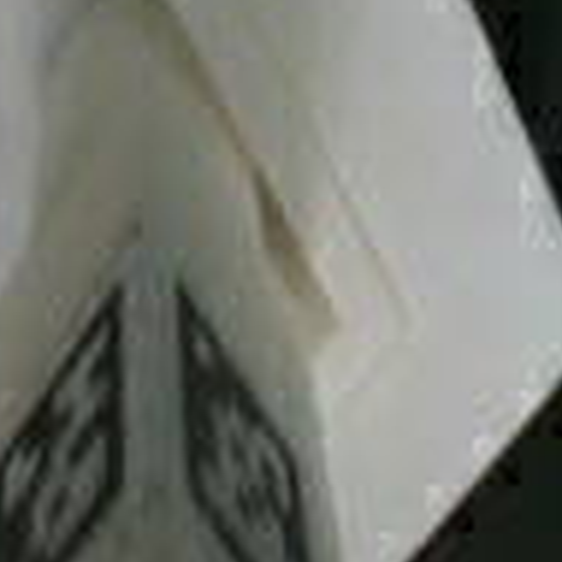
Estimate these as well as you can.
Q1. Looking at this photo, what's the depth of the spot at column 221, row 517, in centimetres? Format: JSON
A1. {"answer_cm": 8.2}

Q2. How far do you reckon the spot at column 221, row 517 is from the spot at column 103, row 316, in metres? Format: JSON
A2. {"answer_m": 0.021}

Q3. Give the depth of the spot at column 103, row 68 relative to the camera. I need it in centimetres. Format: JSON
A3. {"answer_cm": 12.7}

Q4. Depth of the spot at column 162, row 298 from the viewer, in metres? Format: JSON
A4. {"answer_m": 0.092}

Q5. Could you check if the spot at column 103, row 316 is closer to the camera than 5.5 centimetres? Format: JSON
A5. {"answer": false}

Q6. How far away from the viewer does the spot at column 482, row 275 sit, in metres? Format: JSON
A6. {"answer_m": 0.131}

